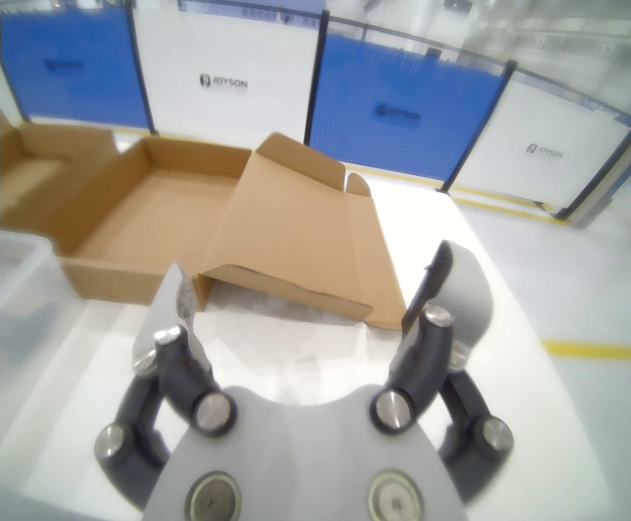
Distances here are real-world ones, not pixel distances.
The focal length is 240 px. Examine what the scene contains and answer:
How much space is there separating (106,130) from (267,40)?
6.225ft

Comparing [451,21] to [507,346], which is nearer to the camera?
[507,346]

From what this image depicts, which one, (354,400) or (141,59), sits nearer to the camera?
(354,400)

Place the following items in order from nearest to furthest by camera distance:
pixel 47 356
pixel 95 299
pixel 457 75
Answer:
pixel 47 356
pixel 95 299
pixel 457 75

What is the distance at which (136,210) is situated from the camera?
391mm

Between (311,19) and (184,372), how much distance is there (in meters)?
2.336

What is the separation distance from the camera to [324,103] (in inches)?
78.71

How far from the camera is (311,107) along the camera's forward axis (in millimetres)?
2033

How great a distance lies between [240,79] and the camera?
1923 mm

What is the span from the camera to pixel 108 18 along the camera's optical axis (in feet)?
5.398

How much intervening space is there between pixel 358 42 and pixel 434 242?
199.9 centimetres

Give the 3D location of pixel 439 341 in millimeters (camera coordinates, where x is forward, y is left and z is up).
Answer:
(69, -39, -26)

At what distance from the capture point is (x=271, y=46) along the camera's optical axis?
175.5cm

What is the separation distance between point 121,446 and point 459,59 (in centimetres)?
260.3

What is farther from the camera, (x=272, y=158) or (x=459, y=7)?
(x=459, y=7)

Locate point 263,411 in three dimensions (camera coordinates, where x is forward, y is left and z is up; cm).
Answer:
(5.9, 1.1, -4.0)

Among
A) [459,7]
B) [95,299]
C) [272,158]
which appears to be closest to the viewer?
[95,299]

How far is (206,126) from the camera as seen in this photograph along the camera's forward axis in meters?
2.217

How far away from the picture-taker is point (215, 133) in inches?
89.12

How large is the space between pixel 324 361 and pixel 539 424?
0.264 meters

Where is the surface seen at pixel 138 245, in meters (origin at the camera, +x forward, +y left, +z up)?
(0.342, 0.248, 0.011)

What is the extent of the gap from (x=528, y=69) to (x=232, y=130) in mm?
2597

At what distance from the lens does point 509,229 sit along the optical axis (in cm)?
218.0
